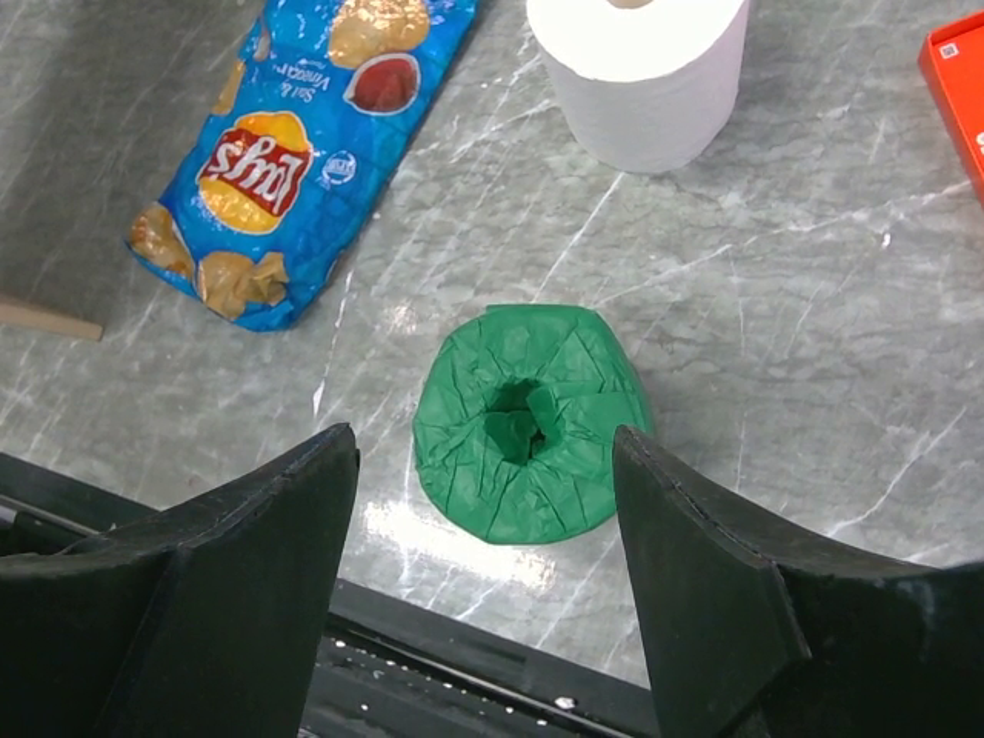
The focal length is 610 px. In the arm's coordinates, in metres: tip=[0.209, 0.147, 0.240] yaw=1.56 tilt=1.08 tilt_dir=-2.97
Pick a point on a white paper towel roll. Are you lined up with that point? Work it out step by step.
White paper towel roll: pixel (643, 77)
Spot straight below the gripper: (583, 453)
Gap right in the image ≈ 0.030 m
Gap up in the image ≈ 0.181 m
Image right, in the arm's axes = (cos(yaw), sin(yaw)) = (cos(1.56), sin(1.56)) = (0.011, 1.000)
Image up, in the arm's axes = (-sin(yaw), cos(yaw)) = (-1.000, 0.011)
Move = gap right × image right + gap up × image up = 0.030 × (0.011, 1.000) + 0.181 × (-1.000, 0.011) = (-0.181, 0.032) m
New position = tip + move = (0.209, 0.147) + (-0.181, 0.032) = (0.028, 0.179) m
Distance to move = √((-0.181)² + 0.032²) = 0.184 m
Lined up (within 0.02 m)? 0.184 ≥ 0.02, so no
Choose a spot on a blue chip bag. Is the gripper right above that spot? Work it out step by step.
Blue chip bag: pixel (332, 85)
Spot straight below the gripper: (583, 453)
Gap right in the image ≈ -0.199 m
Gap up in the image ≈ 0.273 m
Image right, in the arm's axes = (cos(yaw), sin(yaw)) = (cos(1.56), sin(1.56)) = (0.011, 1.000)
Image up, in the arm's axes = (-sin(yaw), cos(yaw)) = (-1.000, 0.011)
Move = gap right × image right + gap up × image up = -0.199 × (0.011, 1.000) + 0.273 × (-1.000, 0.011) = (-0.275, -0.196) m
New position = tip + move = (0.209, 0.147) + (-0.275, -0.196) = (-0.066, -0.049) m
Distance to move = √((-0.275)² + (-0.196)²) = 0.338 m
Lined up (within 0.02 m)? 0.338 ≥ 0.02, so no
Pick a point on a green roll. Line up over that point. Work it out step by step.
Green roll: pixel (531, 388)
Spot straight below the gripper: (583, 453)
Gap right in the image ≈ -0.026 m
Gap up in the image ≈ 0.031 m
Image right, in the arm's axes = (cos(yaw), sin(yaw)) = (cos(1.56), sin(1.56)) = (0.011, 1.000)
Image up, in the arm's axes = (-sin(yaw), cos(yaw)) = (-1.000, 0.011)
Move = gap right × image right + gap up × image up = -0.026 × (0.011, 1.000) + 0.031 × (-1.000, 0.011) = (-0.031, -0.026) m
New position = tip + move = (0.209, 0.147) + (-0.031, -0.026) = (0.178, 0.121) m
Distance to move = √((-0.031)² + (-0.026)²) = 0.040 m
Lined up before the move (within 0.02 m)? 0.040 ≥ 0.02, so no
